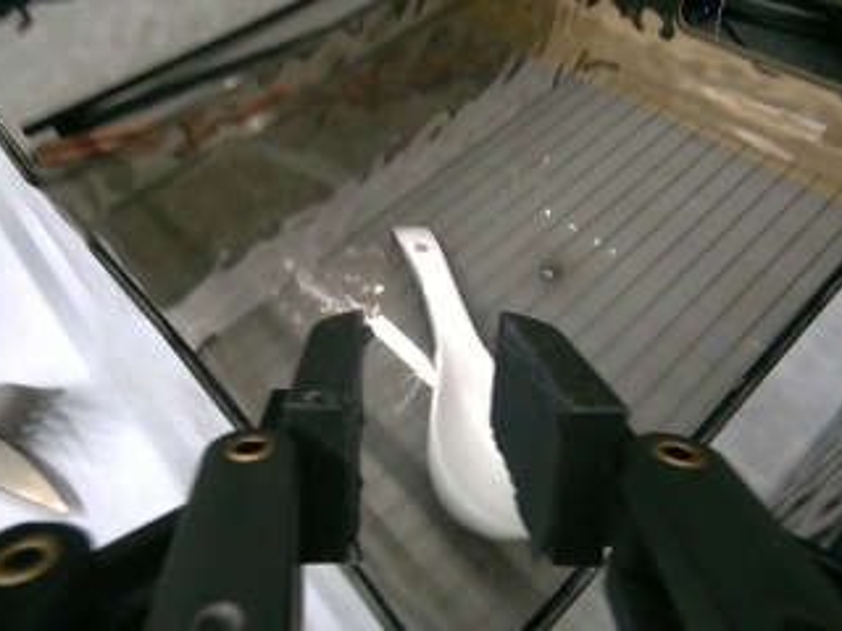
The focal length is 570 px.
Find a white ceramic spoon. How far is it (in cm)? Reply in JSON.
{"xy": [472, 479], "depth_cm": 18.1}
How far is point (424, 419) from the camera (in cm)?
20.0
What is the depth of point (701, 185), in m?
0.242
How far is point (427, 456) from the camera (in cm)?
19.2
